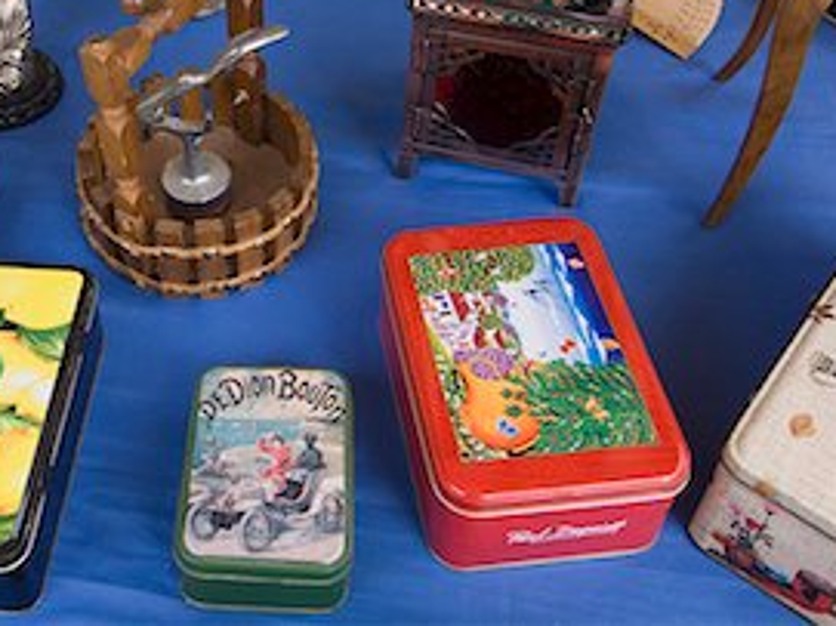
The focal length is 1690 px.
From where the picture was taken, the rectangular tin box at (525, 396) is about 85.4 centimeters away.
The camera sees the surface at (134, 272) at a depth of 98.0 centimeters.
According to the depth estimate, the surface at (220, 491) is 84.2 centimeters from the camera.
